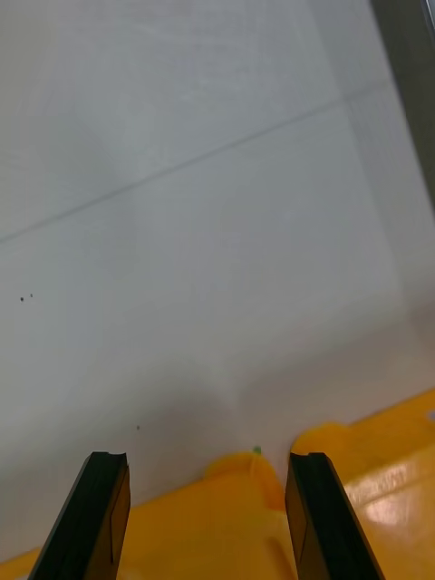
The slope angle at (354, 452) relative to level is 76°.
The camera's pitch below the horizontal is 82°.
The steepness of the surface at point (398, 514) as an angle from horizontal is 4°.
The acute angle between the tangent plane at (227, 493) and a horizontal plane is 78°.
